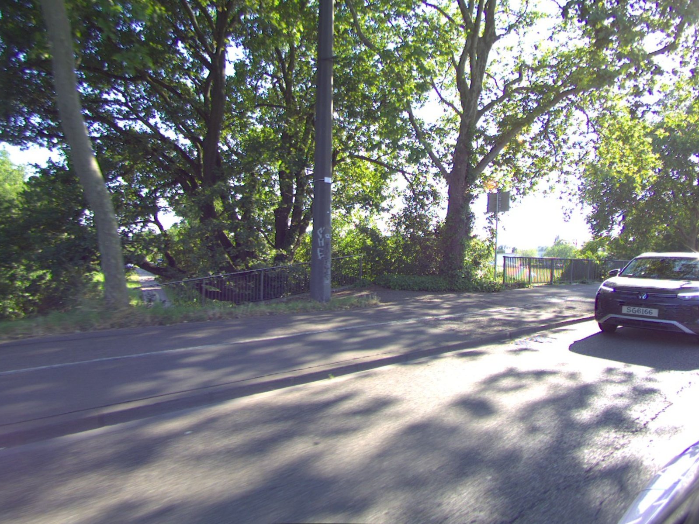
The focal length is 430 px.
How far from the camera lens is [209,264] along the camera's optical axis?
1363cm

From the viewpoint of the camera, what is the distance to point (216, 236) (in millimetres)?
15834

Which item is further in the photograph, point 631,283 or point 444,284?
point 444,284

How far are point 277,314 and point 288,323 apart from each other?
2.96 feet

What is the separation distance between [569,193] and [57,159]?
23.7 metres

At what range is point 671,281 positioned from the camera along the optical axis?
8352 millimetres

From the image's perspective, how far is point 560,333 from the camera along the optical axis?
28.1 ft

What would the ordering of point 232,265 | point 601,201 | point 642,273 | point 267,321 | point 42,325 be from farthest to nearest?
point 601,201, point 232,265, point 642,273, point 267,321, point 42,325

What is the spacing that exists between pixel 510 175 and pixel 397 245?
29.3ft

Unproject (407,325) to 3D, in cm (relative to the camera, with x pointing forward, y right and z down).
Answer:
(811, 107, 112)

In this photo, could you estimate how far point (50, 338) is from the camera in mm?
5706

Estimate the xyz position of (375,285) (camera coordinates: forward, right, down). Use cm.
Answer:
(1514, 91, 77)

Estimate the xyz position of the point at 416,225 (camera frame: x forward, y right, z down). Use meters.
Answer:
(18.73, 2.83, -1.49)

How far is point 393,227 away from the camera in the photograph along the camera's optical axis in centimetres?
2043

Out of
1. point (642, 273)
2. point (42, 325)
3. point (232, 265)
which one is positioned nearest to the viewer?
point (42, 325)

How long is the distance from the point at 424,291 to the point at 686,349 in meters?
7.01

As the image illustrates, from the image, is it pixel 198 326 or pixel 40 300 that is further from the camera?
pixel 40 300

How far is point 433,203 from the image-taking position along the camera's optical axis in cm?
2077

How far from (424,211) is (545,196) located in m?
6.31

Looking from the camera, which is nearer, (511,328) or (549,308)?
(511,328)

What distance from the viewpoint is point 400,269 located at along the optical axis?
17647 millimetres

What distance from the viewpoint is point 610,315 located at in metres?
8.69

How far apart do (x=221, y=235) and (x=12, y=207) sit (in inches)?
305
